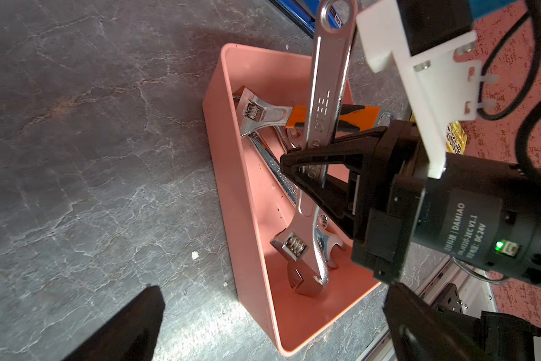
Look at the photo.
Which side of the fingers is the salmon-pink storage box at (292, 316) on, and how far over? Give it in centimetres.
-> 1.6 cm right.
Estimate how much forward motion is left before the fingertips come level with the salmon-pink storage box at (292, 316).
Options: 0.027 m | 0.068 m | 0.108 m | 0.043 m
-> 0.068 m
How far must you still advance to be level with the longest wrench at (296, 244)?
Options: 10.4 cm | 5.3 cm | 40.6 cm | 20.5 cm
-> 10.4 cm
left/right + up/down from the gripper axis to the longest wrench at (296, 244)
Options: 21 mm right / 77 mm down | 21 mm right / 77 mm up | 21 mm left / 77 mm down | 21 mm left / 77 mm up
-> 21 mm right / 77 mm down
